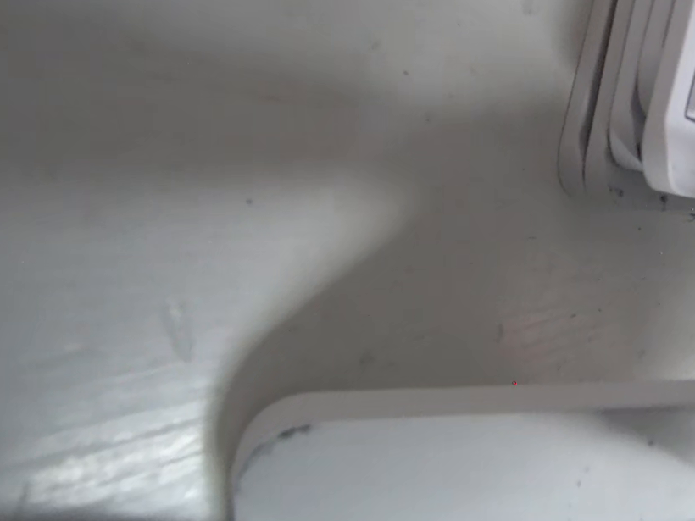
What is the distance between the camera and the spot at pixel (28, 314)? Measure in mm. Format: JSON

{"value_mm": 79}

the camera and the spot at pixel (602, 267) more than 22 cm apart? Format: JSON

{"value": false}

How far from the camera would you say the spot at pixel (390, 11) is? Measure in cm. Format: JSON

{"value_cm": 9.1}

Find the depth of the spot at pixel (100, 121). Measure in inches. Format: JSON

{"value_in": 3.0}

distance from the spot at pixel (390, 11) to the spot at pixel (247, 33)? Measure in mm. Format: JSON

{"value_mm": 23}

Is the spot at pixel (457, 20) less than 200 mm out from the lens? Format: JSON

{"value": true}

